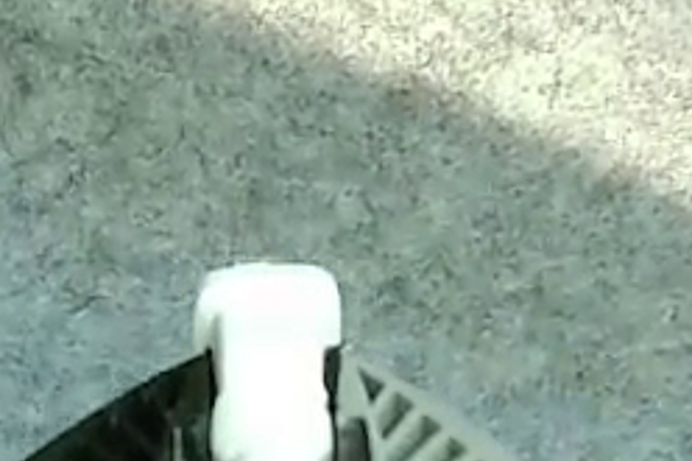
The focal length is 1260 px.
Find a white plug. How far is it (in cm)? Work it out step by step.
Position in the image: (263, 454)
Endpoints: (213, 459), (330, 459)
Size in pixels = 330 - 213 = 117 px
Real size: about 1.1 cm
Depth = focal length * real size / size in pixels = 1260 * 1.1 / 117 = 11.8 cm
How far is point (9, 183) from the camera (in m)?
0.188
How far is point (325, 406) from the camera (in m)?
0.126
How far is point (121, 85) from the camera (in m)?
0.189
